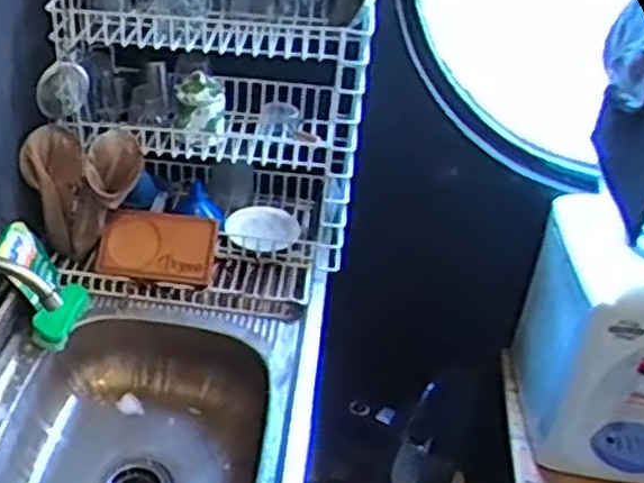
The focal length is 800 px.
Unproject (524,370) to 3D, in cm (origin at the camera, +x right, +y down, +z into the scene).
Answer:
(39.7, 25.7, 170.8)

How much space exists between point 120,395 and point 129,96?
0.494 m

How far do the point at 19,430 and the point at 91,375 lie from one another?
170 mm

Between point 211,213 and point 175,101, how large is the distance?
22.2cm

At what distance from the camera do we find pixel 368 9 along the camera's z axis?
1250 mm

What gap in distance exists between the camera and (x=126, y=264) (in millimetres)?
1300

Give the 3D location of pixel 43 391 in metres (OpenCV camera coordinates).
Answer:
(-0.440, 0.239, 1.225)

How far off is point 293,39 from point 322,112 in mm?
225

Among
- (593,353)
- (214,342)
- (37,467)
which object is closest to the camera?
(37,467)

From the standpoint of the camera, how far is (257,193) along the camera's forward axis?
4.912ft

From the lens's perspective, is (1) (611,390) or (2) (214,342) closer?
(2) (214,342)

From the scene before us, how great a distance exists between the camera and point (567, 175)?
1.564 meters

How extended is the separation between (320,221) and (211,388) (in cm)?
32.3

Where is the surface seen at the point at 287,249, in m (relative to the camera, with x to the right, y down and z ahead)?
(-0.061, 0.014, 1.373)

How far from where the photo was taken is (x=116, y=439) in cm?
122.9

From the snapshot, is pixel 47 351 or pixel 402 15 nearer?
pixel 47 351

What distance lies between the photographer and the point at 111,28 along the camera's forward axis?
1174 mm

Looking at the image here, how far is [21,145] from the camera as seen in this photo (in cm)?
116.6

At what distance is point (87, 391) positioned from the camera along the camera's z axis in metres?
1.285

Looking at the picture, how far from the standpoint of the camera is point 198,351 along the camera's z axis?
128.2cm

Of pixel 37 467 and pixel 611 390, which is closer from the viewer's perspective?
pixel 37 467

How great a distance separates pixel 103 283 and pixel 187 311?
149 millimetres

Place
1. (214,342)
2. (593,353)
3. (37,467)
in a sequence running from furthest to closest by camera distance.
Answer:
(593,353) > (214,342) > (37,467)
